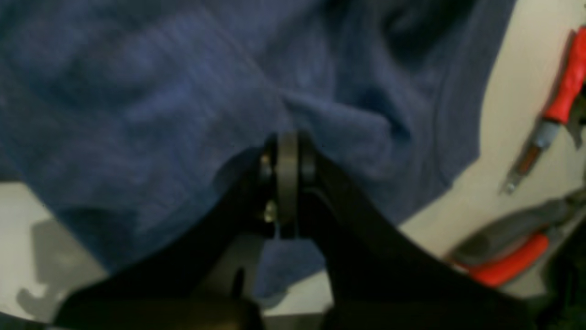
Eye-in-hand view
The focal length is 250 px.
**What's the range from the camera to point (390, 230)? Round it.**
0.06 metres.

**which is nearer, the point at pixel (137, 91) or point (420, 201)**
The point at pixel (137, 91).

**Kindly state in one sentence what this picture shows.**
The picture shows a dark gripper above a rumpled blue cloth on a light surface, with red-and-dark hand tools lying to the right.

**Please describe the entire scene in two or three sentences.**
A crumpled dark blue cloth is spread across a pale surface, with the dark jaws of a gripper extending over it from the bottom of the view. On the right are a tool resembling a screwdriver, with a red and black handle, and a red and dark grey tool resembling pliers. The image is somewhat blurred.

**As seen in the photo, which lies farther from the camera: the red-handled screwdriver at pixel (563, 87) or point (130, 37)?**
The red-handled screwdriver at pixel (563, 87).

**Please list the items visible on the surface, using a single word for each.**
Cloth, screwdriver, pliers

